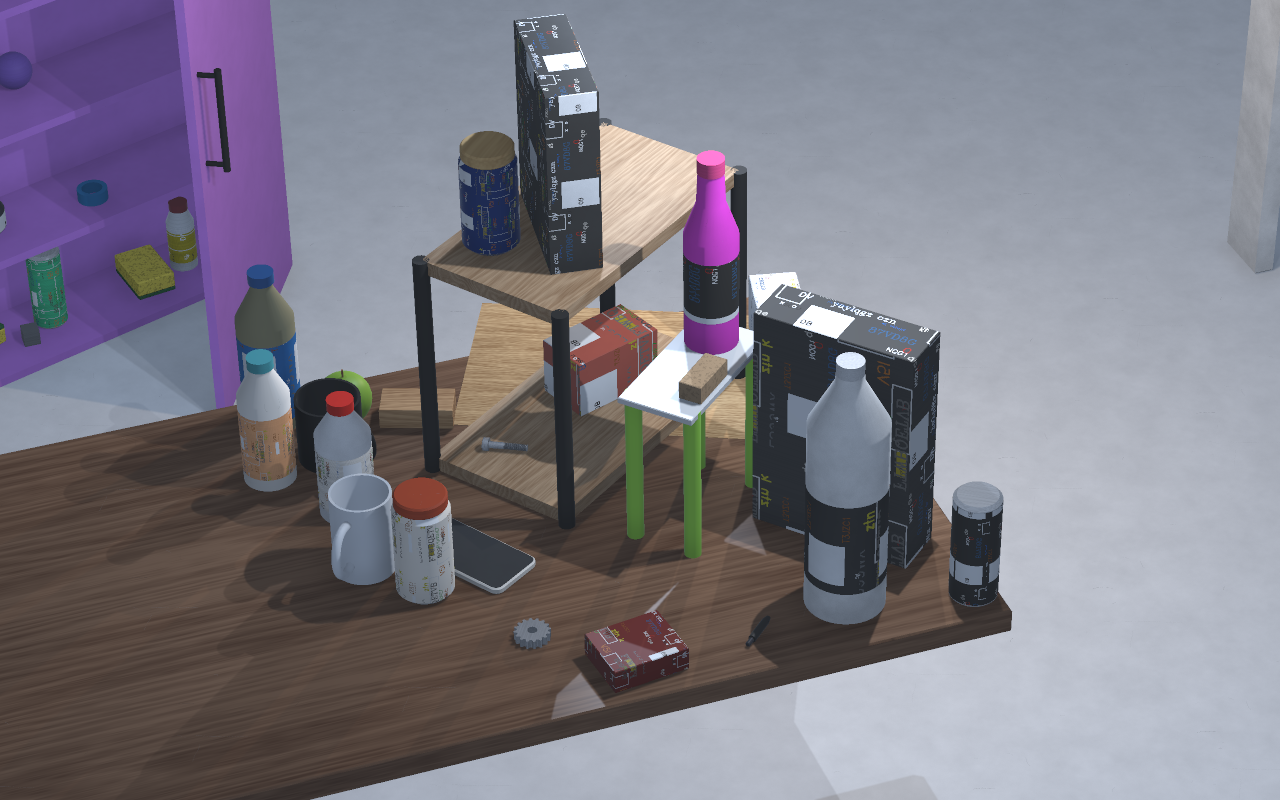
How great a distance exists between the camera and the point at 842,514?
11.955 feet

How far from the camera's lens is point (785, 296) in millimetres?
3744

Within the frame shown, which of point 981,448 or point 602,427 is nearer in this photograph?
point 602,427

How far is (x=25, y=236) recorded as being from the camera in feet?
17.486

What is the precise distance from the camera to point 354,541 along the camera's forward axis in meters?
3.760

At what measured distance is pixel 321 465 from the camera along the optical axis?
12.607ft

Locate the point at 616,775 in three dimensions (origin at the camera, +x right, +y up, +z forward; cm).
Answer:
(-3.1, -49.6, 465.1)

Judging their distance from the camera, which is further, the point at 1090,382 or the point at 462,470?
the point at 1090,382

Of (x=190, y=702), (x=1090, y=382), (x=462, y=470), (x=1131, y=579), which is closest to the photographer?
(x=190, y=702)

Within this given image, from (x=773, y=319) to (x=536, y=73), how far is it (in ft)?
1.177

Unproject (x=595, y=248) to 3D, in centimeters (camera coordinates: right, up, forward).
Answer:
(-4.8, 16.2, 376.3)

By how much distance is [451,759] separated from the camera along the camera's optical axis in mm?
3594

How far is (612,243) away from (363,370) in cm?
164.3

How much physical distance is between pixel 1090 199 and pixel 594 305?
861 mm

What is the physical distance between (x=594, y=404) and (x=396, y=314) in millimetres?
1559

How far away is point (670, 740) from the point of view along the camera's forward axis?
185.26 inches

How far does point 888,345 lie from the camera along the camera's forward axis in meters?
3.668
